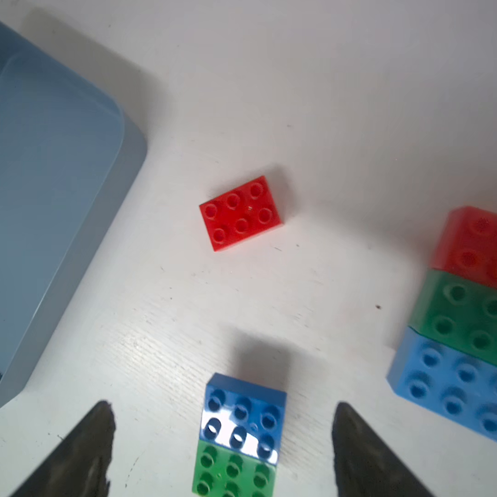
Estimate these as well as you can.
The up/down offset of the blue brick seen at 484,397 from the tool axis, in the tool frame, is 1.5 in down.
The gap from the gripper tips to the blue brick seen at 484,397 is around 5.5 in.
